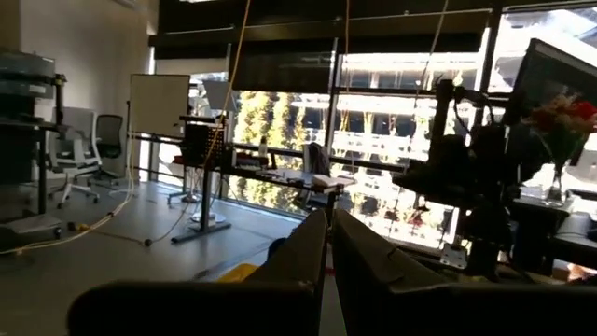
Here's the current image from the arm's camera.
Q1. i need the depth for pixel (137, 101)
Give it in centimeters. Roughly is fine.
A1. 354cm

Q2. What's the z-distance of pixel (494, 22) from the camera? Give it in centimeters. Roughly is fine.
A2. 282cm

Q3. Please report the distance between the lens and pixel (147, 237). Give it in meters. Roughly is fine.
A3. 2.90m

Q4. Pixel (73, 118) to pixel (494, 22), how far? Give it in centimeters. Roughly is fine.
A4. 454cm

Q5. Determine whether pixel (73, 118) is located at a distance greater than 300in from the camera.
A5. no

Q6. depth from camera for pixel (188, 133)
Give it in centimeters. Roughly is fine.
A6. 255cm

